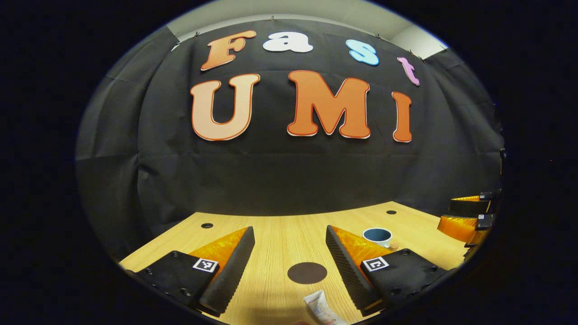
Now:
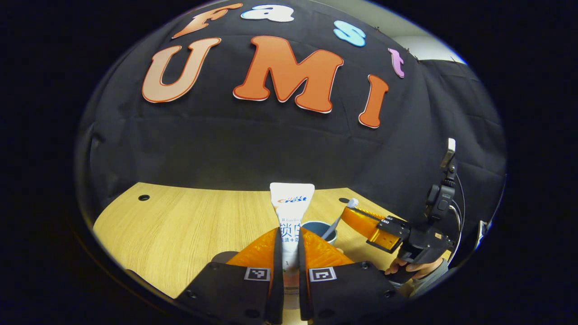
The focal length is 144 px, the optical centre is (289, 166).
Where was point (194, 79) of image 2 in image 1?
[249, 118]
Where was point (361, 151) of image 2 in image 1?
[400, 166]
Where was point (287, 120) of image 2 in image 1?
[334, 149]
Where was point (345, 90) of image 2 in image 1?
[376, 113]
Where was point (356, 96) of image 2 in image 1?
[386, 116]
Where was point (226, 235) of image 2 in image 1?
[295, 253]
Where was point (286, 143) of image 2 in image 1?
[338, 168]
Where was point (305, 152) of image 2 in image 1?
[354, 174]
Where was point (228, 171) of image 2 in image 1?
[288, 198]
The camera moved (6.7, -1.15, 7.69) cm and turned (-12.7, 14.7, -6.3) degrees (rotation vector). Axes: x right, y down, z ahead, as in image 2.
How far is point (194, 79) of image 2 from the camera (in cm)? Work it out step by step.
Match in image 1: (249, 118)
Lens distortion: too large to triangulate
Depth ≈ 30.2 cm
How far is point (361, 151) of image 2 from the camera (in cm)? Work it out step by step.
Match in image 1: (400, 166)
Lens distortion: too large to triangulate
Depth ≈ 66.2 cm
